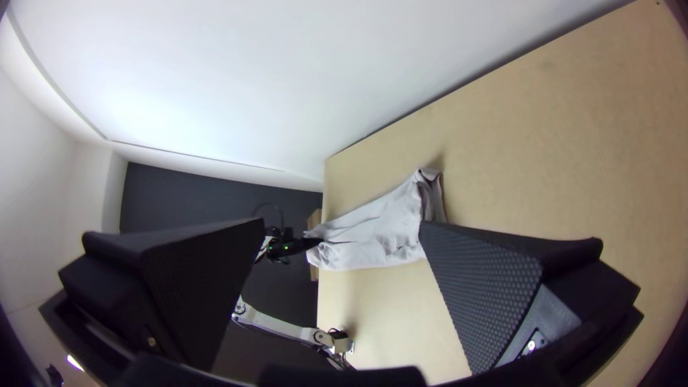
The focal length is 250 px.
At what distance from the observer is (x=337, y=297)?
2.535ft

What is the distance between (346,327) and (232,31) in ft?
2.851

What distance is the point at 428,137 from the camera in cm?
52.4

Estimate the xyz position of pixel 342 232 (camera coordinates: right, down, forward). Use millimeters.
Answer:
(0, 231, 805)

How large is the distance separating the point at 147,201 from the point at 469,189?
2029 millimetres

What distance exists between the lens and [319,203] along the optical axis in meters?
2.068

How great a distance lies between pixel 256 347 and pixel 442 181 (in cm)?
192.2

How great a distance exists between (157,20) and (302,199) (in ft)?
5.923

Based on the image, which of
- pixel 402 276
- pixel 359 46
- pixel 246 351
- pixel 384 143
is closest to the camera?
pixel 359 46

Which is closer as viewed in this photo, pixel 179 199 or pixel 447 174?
pixel 447 174

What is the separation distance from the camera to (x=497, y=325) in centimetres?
4.8

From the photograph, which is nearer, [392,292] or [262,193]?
[392,292]

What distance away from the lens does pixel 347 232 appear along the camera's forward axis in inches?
30.65

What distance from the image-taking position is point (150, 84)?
0.493 metres

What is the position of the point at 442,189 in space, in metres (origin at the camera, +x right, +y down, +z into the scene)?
(0.200, 0.052, 0.465)

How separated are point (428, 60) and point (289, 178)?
4.143 feet

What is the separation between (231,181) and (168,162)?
0.546m

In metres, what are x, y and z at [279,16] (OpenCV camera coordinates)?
(-0.104, -0.241, 0.342)

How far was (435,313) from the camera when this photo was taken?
0.402 meters

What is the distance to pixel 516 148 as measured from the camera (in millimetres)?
324

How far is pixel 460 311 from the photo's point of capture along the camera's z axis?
6.9cm

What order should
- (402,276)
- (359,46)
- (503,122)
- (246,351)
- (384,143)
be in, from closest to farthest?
(503,122), (359,46), (402,276), (384,143), (246,351)

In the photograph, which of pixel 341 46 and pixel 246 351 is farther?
pixel 246 351
